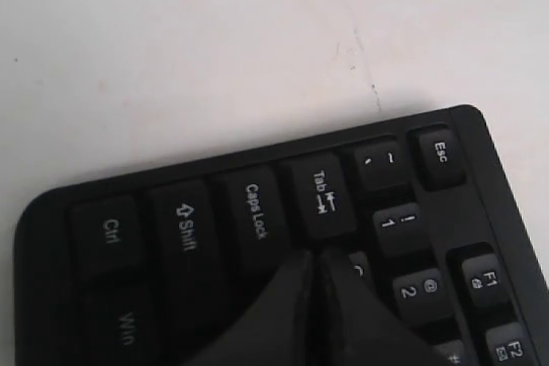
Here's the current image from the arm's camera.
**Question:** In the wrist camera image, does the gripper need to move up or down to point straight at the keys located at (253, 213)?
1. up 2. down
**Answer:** 1

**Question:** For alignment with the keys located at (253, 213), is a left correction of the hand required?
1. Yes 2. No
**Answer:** 1

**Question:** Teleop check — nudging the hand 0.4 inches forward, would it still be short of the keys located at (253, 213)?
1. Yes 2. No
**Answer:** 1

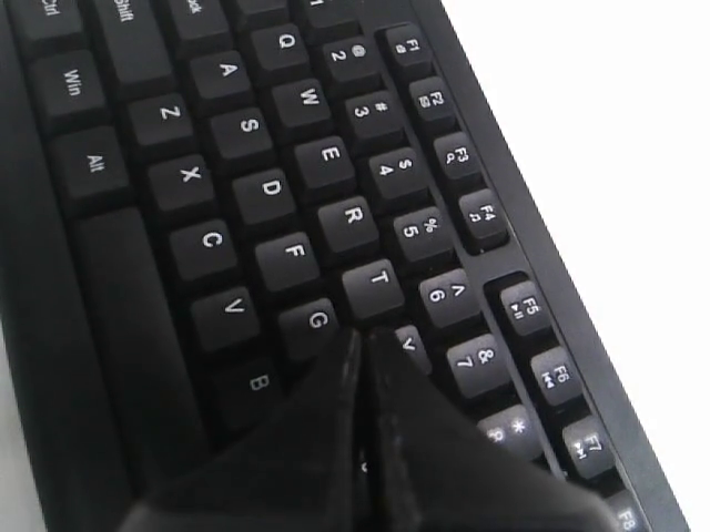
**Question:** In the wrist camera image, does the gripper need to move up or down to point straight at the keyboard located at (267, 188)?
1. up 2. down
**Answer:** 1

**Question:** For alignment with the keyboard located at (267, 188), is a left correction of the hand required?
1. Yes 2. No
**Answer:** 1

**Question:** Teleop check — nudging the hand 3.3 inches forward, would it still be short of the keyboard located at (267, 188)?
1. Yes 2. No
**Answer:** 2

